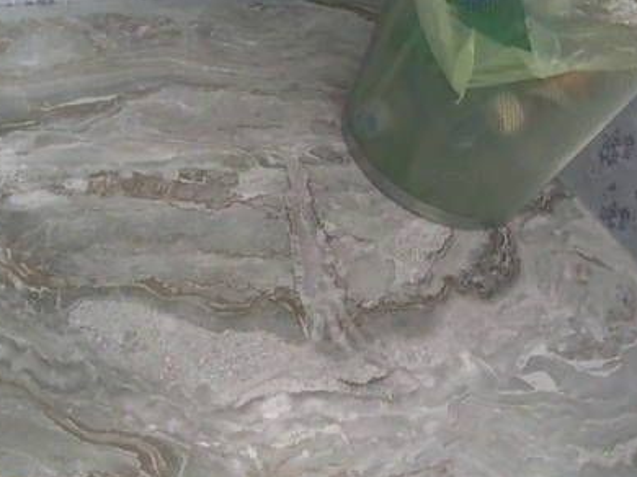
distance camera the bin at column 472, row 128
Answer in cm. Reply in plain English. Somewhere near 51.7 cm.
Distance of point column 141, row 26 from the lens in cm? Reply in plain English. It's roughly 63.2 cm from the lens.
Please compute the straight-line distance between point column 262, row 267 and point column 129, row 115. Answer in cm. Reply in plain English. It comes to 18.0 cm.
